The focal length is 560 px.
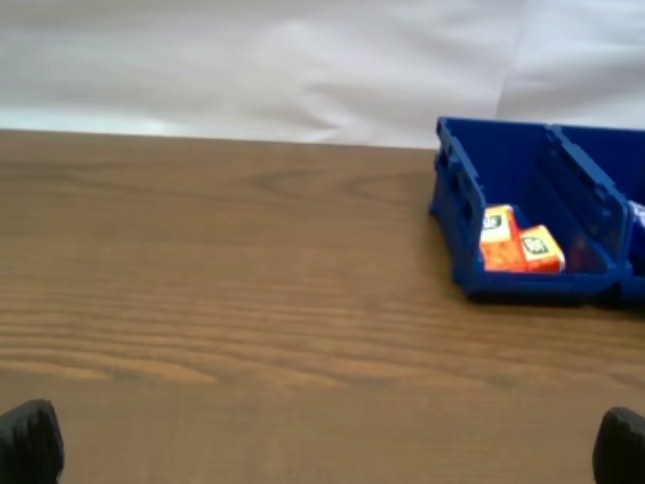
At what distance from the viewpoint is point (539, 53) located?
55.7 centimetres

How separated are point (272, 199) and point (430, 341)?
21.2 cm

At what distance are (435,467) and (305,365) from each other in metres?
0.096

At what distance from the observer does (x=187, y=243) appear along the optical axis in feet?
1.441

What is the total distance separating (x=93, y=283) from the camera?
0.390m

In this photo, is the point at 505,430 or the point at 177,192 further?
the point at 177,192

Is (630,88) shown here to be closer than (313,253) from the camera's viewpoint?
No

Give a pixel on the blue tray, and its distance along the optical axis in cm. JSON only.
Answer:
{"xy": [536, 276], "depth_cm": 37.6}

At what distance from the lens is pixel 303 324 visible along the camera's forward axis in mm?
370

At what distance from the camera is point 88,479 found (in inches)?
10.46

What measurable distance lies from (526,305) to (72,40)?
493mm

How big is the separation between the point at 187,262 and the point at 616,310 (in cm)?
31.6

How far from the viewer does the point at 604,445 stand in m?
0.090

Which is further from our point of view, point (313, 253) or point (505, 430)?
point (313, 253)

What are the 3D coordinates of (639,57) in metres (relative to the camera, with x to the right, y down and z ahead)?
(0.322, -0.188, 0.562)

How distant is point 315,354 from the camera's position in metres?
0.346

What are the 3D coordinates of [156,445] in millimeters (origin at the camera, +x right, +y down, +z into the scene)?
(-85, 105, 285)

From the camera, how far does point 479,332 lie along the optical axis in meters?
0.373
